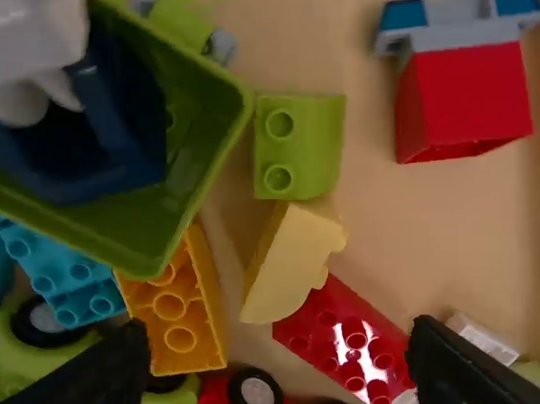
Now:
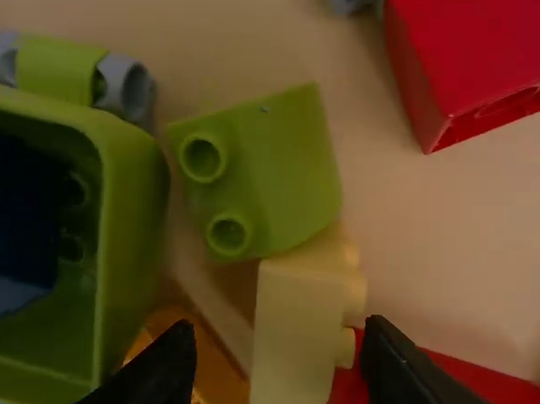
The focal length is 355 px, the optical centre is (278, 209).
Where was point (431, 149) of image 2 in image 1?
[405, 161]
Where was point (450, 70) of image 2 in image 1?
[436, 118]
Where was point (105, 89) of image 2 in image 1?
[209, 52]
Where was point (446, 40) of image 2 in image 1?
[439, 100]
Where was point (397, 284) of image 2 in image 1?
[353, 247]
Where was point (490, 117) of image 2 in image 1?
[443, 152]
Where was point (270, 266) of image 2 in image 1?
[296, 206]
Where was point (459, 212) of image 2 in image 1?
[406, 208]
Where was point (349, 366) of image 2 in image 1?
[319, 288]
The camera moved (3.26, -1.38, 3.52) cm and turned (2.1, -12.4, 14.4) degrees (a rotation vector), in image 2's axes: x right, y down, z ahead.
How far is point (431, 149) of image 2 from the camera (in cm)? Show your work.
Same point in image 1: (405, 161)
Lens distortion: small
Corrected for the turn = (405, 161) rotated by (-2.1, 12.4, -14.4) degrees = (482, 127)
Disparity in x = 482 - 431 = 51 px
Pixels from centre = 482 - 278 = 204 px
Depth = (focal length * move right - pixels from centre * move ahead) / disparity = (355 * 3.26 - 204 * 3.52) / 51 = (1157.3 - 718.08) / 51 = 439.22 / 51 = 8.6 cm
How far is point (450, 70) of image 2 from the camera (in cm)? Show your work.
Same point in image 1: (436, 118)
Lens distortion: small
Corrected for the turn = (436, 118) rotated by (-2.1, 12.4, -14.4) degrees = (505, 71)
Disparity in x = 505 - 450 = 55 px
Pixels from centre = 505 - 278 = 227 px
Depth = (focal length * move right - pixels from centre * move ahead) / disparity = (355 * 3.26 - 227 * 3.52) / 55 = (1157.3 - 799.04) / 55 = 358.26 / 55 = 6.5 cm
